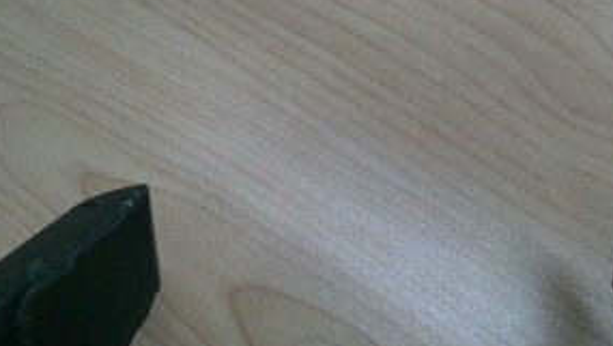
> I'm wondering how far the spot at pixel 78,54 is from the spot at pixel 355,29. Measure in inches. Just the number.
3.6
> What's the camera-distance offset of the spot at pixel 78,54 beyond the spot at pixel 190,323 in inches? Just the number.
1.9
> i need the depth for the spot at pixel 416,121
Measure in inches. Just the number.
5.2
